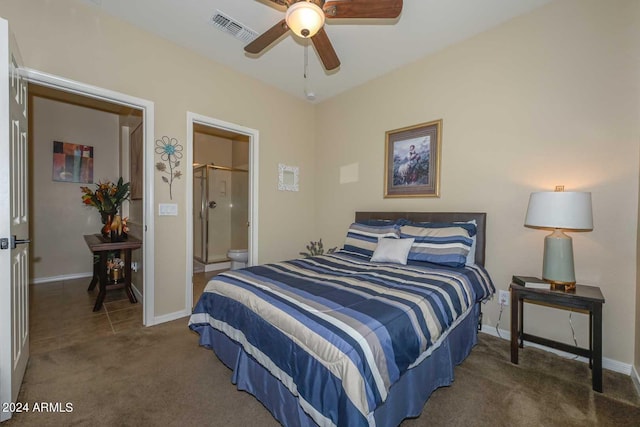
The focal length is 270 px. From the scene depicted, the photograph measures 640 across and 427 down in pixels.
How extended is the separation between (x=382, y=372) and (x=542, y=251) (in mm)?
1949

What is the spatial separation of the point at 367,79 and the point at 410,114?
2.64ft

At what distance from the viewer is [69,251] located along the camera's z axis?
4.25 meters

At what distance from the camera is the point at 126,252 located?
3.20 meters

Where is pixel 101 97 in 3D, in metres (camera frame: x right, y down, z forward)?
(-1.92, -1.02, 2.39)

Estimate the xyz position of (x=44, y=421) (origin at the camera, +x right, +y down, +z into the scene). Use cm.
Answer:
(-149, 113, 147)

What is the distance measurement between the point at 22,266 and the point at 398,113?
11.7 ft

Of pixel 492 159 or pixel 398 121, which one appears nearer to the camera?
pixel 492 159

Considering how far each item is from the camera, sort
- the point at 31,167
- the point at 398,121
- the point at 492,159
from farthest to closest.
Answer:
the point at 31,167, the point at 398,121, the point at 492,159

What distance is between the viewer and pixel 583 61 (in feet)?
6.77

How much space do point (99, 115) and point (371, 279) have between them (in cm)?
521

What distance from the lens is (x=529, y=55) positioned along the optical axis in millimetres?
2301

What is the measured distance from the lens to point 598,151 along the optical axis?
2.01 meters

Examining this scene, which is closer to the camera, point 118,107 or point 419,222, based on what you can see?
point 419,222

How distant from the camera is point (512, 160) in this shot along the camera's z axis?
2.39 meters

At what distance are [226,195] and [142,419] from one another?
4.37 m

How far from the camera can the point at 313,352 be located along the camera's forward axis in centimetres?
116

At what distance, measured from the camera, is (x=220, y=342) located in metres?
1.97

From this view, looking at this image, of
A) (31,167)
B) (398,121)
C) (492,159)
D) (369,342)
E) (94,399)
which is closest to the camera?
(369,342)

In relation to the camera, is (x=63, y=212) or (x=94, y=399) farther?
(x=63, y=212)

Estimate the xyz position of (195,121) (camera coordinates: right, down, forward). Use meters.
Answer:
(-1.36, -1.01, 2.98)

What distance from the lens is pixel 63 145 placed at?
416 cm

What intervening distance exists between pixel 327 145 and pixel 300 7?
97.4 inches
